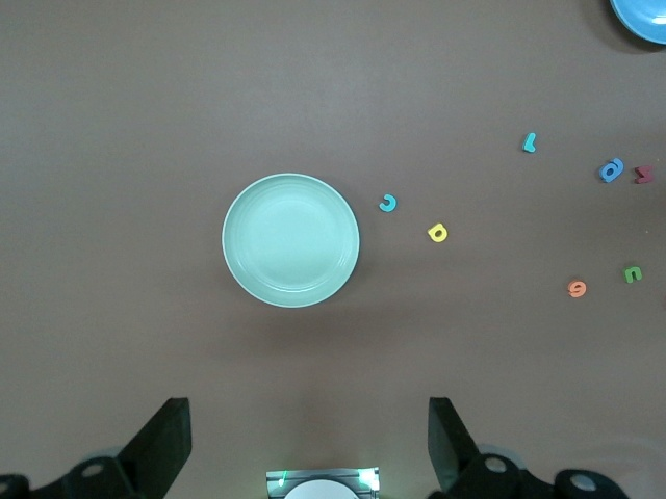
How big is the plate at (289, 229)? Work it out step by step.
Physical size ≈ 19.7 cm
Edge pixels: (222, 240), (359, 240)
Size in pixels = 359 - 222 = 137 px
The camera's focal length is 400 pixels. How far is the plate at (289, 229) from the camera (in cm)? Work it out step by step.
Depth = focal length * physical size / size in pixels = 400 * 19.7 / 137 = 57.5 cm
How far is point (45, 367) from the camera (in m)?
0.648
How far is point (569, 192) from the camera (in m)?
0.596
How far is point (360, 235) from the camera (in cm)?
60.7
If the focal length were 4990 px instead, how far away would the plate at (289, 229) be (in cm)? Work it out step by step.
Depth = focal length * physical size / size in pixels = 4990 * 19.7 / 137 = 717.5 cm
